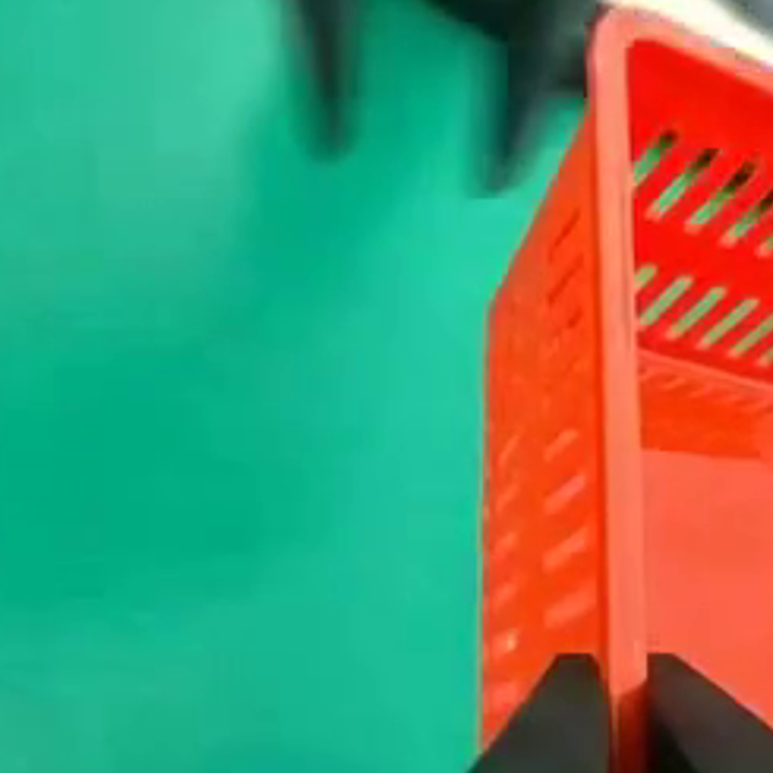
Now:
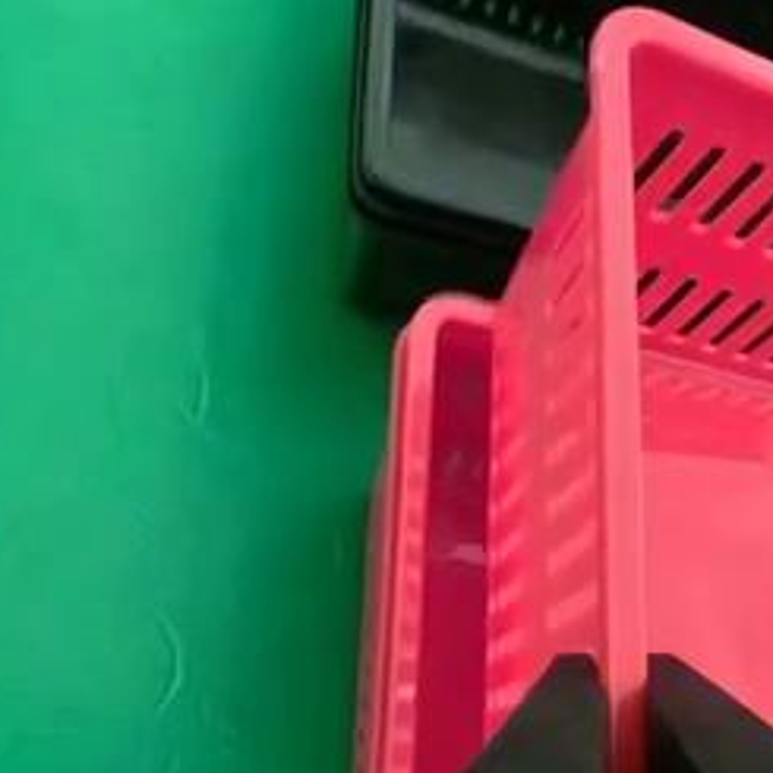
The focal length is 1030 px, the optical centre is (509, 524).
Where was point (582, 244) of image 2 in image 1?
moved
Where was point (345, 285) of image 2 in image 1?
out of view
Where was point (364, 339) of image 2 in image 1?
out of view
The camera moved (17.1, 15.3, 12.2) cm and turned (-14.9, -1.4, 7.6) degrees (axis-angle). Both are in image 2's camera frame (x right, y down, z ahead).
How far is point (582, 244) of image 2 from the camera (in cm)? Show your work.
Same point in image 1: it moved, so can't triangulate
Depth ≈ 12.6 cm
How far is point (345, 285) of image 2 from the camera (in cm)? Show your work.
Same point in image 1: out of view, so can't triangulate
Depth ≈ 23.4 cm
